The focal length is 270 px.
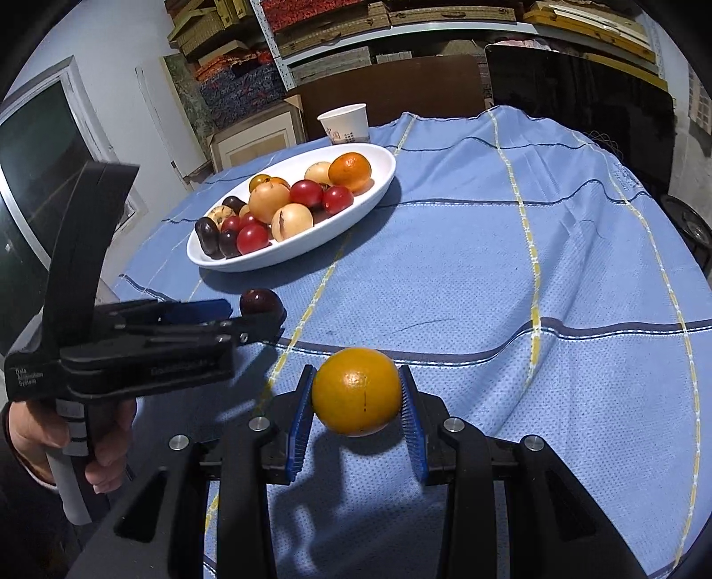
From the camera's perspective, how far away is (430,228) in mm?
223

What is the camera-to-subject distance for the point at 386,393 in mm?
98

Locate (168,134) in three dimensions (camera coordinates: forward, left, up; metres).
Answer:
(1.035, 1.062, 0.948)

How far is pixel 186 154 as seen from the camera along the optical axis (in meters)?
1.190

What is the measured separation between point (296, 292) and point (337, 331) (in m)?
0.057

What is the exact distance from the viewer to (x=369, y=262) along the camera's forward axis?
0.707ft

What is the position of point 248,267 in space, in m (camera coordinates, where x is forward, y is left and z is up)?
(0.221, 0.094, 0.031)

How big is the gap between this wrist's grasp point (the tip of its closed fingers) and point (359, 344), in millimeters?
42

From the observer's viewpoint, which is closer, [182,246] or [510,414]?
[510,414]

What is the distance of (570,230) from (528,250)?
0.039 m

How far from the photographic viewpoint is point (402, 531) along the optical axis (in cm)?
9.2

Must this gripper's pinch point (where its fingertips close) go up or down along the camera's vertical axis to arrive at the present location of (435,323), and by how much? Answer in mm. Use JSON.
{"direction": "up", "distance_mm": 25}

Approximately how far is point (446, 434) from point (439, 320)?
9.9cm

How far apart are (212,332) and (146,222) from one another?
1493mm

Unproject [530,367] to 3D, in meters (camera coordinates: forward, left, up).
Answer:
(0.106, -0.079, -0.029)

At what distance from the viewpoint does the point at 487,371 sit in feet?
0.413

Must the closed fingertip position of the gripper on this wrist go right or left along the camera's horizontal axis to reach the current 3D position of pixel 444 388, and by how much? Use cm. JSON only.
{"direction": "right", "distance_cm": 4.4}

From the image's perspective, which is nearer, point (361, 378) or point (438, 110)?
point (361, 378)

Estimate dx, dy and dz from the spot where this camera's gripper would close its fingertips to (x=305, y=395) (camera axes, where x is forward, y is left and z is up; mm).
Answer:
(-32, 21, 2)

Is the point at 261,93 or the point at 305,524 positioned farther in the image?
the point at 261,93

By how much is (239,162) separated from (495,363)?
1600 millimetres

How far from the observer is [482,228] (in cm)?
20.7

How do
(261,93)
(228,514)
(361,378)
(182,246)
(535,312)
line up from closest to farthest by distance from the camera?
(228,514) → (361,378) → (535,312) → (182,246) → (261,93)

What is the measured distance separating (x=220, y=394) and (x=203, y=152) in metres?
1.717

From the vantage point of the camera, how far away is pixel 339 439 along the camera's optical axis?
0.132 m

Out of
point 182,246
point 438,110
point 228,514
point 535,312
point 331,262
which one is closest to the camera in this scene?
point 228,514

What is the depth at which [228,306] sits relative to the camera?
216 millimetres
